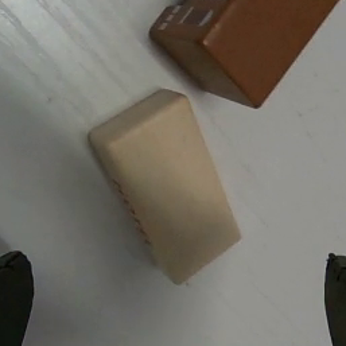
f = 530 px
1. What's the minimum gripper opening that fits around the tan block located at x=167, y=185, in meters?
The real-world width of the tan block located at x=167, y=185 is close to 0.031 m.
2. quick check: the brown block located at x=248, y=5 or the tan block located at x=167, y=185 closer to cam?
Between the brown block located at x=248, y=5 and the tan block located at x=167, y=185, the one that comes first in depth is the brown block.
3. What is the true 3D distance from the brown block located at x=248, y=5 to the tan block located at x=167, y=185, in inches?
The straight-line distance between the brown block located at x=248, y=5 and the tan block located at x=167, y=185 is 2.3 in.
